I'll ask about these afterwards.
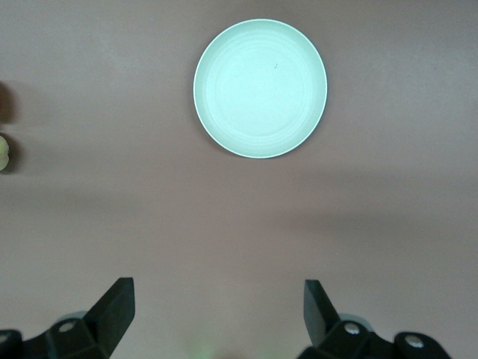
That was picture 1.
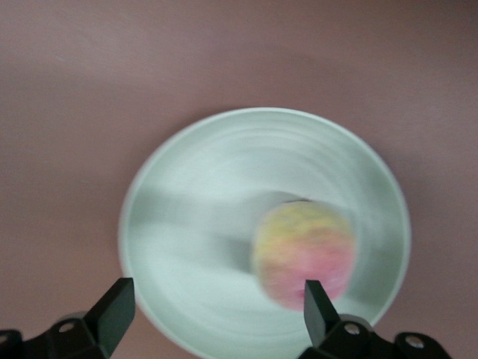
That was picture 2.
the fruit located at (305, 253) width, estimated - 3 in
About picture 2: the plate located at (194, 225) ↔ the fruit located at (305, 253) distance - 4 in
